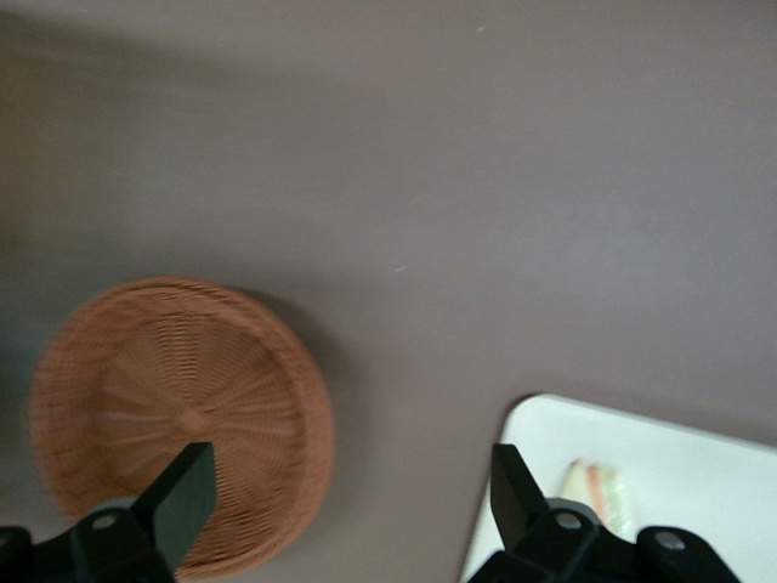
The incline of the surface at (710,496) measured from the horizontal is 0 deg.
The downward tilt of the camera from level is 83 deg.
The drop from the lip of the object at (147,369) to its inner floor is 4 centimetres.
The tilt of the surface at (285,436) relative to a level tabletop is 3 deg.
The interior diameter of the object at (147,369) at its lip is 27 centimetres.
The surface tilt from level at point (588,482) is 1 deg.
